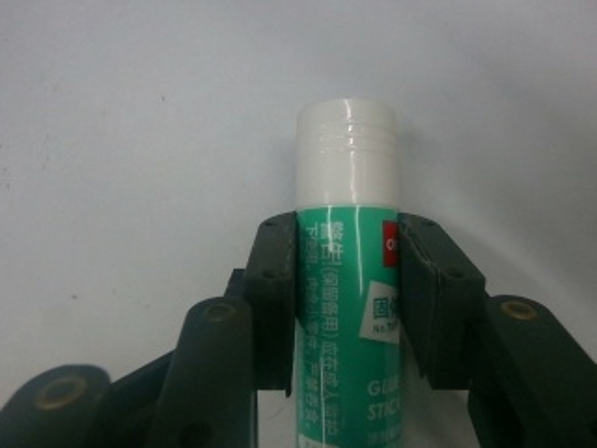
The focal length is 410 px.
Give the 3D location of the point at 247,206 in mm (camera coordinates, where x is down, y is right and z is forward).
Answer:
(-5, -15, 124)

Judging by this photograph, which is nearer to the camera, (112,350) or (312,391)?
(312,391)

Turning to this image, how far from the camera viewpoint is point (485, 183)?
0.108 meters

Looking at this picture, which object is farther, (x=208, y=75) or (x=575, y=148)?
(x=208, y=75)

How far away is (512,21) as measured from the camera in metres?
0.110

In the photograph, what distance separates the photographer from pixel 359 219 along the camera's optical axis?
79 mm

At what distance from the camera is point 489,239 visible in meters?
0.107

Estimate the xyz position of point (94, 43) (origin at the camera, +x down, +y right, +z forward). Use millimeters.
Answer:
(-63, -71, 142)

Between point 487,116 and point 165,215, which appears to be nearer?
point 487,116

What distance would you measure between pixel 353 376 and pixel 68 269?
10.6 centimetres

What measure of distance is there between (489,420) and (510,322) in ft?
0.057

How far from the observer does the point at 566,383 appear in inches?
2.03

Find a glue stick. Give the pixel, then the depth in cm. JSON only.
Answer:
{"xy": [346, 252], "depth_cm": 8.3}

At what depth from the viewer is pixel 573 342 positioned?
0.059 meters

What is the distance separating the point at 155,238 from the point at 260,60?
6.5cm

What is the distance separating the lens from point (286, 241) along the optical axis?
0.274ft

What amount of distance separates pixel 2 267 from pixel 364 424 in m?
0.135

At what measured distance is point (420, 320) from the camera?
0.250ft
